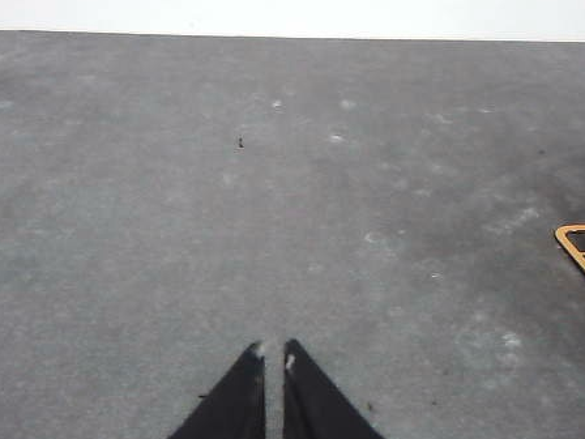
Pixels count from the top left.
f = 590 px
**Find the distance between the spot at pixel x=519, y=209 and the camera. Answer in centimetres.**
Around 39.8 cm

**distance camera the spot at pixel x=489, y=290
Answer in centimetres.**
Around 32.8 cm

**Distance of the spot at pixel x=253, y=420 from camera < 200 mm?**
Yes

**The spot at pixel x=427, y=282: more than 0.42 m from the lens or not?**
No

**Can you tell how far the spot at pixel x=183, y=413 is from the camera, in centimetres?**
Around 25.2 cm

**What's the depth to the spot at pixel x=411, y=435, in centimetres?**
Around 24.8 cm

